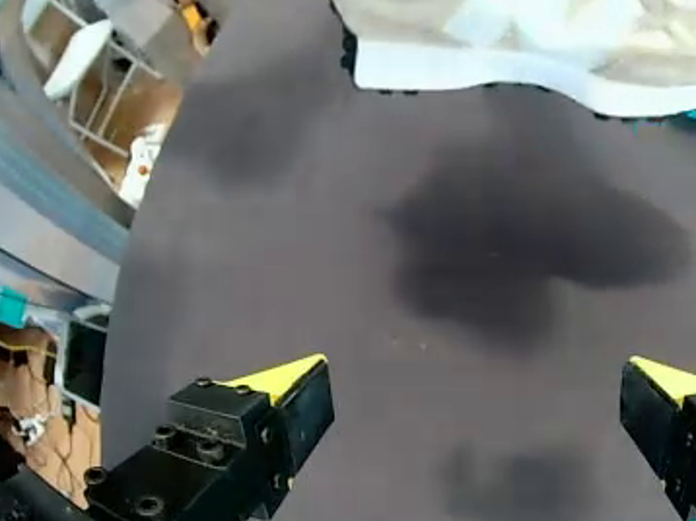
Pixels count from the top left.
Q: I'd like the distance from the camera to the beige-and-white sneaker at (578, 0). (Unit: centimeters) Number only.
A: 13.4
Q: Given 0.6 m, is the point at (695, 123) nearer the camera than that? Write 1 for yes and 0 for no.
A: 1
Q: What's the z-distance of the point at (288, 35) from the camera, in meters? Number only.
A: 0.532
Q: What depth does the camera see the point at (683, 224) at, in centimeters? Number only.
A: 33.1
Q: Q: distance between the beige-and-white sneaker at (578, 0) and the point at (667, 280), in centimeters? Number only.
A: 32.3
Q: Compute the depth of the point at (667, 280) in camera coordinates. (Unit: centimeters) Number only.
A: 32.0
